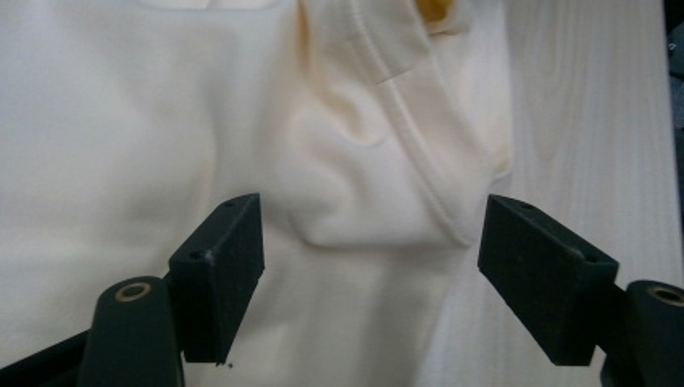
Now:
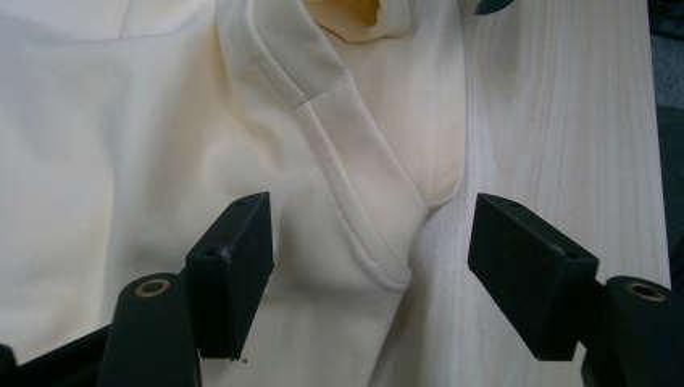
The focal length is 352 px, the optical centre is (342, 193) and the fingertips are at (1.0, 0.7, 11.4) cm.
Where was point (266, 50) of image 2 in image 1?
[364, 29]
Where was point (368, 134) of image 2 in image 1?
[448, 109]
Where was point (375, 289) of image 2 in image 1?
[447, 244]
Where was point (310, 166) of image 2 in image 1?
[389, 136]
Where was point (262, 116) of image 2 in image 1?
[344, 91]
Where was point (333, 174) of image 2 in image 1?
[411, 144]
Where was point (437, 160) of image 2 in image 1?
[490, 142]
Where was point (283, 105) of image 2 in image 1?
[365, 81]
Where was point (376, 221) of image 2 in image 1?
[453, 184]
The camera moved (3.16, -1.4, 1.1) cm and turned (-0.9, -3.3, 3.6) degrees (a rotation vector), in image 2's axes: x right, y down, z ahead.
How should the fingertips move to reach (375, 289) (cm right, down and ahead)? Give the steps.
Same point in image 1: (447, 244)
Lens distortion: small
With the camera's turn undone = (447, 244) rotated by (0.9, 3.3, -3.6) degrees = (472, 232)
Disparity in x = 472 - 375 = 97 px
Pixels from centre = 472 - 342 = 130 px
Depth = (focal length * move right - pixels from centre * move ahead) / disparity = (352 * 3.16 - 130 * 1.1) / 97 = (1112.32 - 143) / 97 = 969.32 / 97 = 10.0 cm
Right of the camera = (x - centre x) * depth / focal length = (375 - 342) * 10.0 / 352 = 0.9 cm
Down from the camera = (y - centre y) * depth / focal length = (289 - 193) * 10.0 / 352 = 2.7 cm
From the fingertips = (right, down, depth) - fingertips = (0.9, 2.7, 10.0) - (1.0, 0.7, 11.4) = (-0.1, 2.0, -1.4) cm
Between the fingers? maybe
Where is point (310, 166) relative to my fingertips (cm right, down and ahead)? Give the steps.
Same point in image 1: (389, 136)
Lens distortion: small
With the camera's turn undone = (389, 136) rotated by (0.9, 3.3, -3.6) degrees = (406, 126)
Disparity in x = 406 - 310 = 96 px
Pixels from centre = 406 - 342 = 64 px
Depth = (focal length * move right - pixels from centre * move ahead) / disparity = (352 * 3.16 - 64 * 1.1) / 96 = (1112.32 - 70.4) / 96 = 1041.92 / 96 = 10.9 cm
Right of the camera = (x - centre x) * depth / focal length = (310 - 342) * 10.9 / 352 = -1.0 cm
Down from the camera = (y - centre y) * depth / focal length = (166 - 193) * 10.9 / 352 = -0.8 cm
From the fingertips = (right, down, depth) - fingertips = (-1.0, -0.8, 10.9) - (1.0, 0.7, 11.4) = (-2.0, -1.5, -0.5) cm
Between the fingers? maybe
